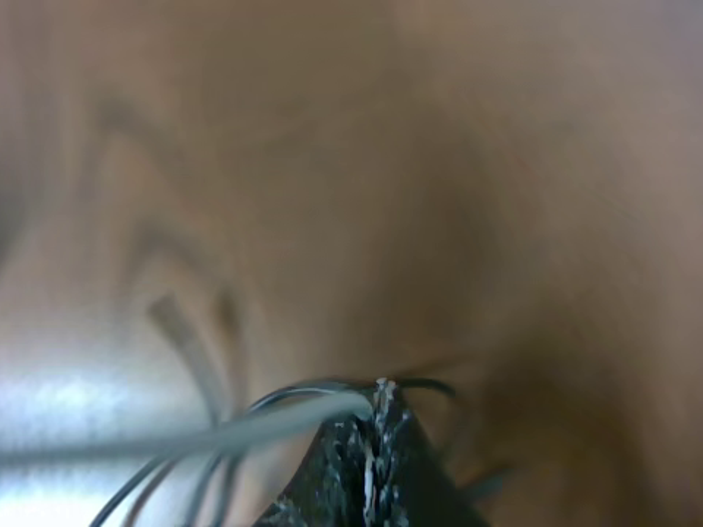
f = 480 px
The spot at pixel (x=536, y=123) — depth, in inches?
13.3
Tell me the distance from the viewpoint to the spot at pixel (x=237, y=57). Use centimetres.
32.6
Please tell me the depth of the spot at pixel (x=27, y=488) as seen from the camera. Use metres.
0.233
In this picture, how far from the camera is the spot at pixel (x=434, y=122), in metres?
0.327
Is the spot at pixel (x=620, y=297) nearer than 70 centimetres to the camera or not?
yep
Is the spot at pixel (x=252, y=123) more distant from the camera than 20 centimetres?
yep
